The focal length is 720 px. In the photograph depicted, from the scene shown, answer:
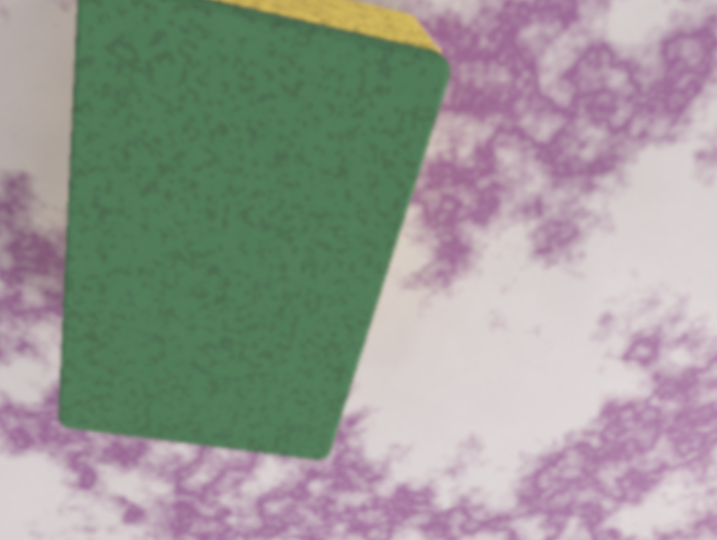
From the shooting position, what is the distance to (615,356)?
0.720 ft

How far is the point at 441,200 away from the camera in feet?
0.616

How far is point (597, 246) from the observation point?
0.199 m

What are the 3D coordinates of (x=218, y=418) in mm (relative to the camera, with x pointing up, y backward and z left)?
(-35, -166, 33)

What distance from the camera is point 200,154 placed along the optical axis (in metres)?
0.134

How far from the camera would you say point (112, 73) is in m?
0.125

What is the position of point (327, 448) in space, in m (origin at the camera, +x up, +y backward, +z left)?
(-0.044, -0.174, 0.008)

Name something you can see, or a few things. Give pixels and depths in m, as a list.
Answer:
- sponge (233,200): 0.139 m

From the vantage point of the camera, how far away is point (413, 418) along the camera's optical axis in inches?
8.84

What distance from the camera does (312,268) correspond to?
14.9 centimetres

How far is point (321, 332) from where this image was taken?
0.157 meters
